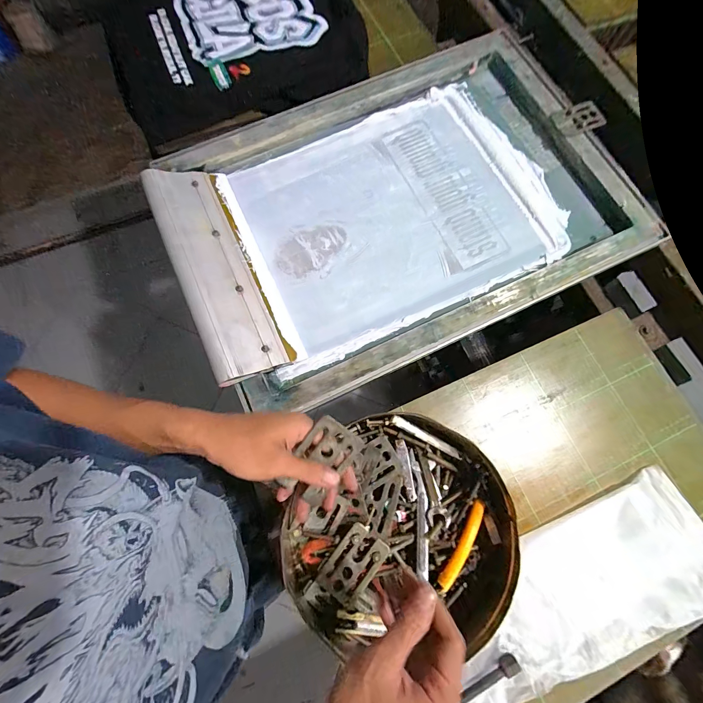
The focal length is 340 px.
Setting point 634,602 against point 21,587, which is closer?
point 21,587

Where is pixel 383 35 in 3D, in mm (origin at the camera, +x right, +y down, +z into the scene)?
(70, -696, 739)

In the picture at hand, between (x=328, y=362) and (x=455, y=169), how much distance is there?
39.4cm

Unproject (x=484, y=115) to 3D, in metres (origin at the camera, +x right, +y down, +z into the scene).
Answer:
(0.237, -0.421, 0.596)

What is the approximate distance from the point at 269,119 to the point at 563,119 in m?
0.487

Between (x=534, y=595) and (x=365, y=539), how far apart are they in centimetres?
22.7

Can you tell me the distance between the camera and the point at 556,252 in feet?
1.709

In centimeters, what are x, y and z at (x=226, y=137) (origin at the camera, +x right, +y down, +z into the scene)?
(-20.9, -35.8, 56.0)

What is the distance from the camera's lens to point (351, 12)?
654 mm

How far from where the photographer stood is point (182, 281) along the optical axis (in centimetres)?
45.8

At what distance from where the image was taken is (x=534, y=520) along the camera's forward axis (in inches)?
17.55

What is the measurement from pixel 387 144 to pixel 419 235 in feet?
0.605

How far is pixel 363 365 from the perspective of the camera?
46.0cm

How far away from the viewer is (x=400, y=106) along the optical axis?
23.57 inches

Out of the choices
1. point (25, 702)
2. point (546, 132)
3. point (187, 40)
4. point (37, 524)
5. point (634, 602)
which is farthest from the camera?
point (187, 40)

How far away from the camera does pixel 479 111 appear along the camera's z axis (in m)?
0.600

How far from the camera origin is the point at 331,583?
385mm

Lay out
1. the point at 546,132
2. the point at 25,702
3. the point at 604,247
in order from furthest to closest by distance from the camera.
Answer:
the point at 546,132
the point at 604,247
the point at 25,702

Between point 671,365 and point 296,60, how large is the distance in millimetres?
894

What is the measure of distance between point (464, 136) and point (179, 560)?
71.9 centimetres

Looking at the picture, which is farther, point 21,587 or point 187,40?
point 187,40

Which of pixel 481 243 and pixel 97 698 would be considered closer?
pixel 97 698

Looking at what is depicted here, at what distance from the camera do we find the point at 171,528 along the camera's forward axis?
0.936 feet
